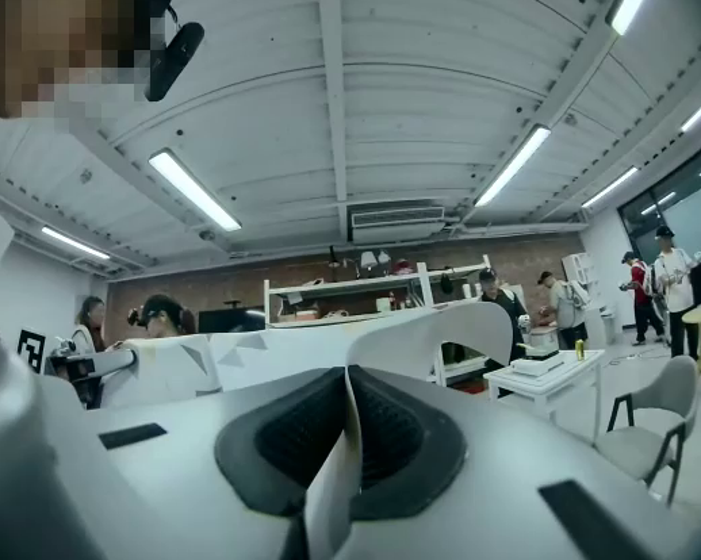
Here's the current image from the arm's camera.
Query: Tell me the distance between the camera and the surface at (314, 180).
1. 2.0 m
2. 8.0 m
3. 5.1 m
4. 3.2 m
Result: 1
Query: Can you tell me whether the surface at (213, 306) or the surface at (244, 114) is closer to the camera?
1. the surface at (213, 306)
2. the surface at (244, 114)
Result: 2
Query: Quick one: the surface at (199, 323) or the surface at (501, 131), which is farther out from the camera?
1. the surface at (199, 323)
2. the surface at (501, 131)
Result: 1
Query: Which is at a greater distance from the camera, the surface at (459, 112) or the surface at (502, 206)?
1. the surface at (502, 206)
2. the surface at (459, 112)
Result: 1
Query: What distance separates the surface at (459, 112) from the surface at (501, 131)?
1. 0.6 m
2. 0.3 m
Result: 1
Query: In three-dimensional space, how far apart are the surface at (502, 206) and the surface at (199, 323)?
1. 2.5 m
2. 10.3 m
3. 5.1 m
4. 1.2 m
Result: 3
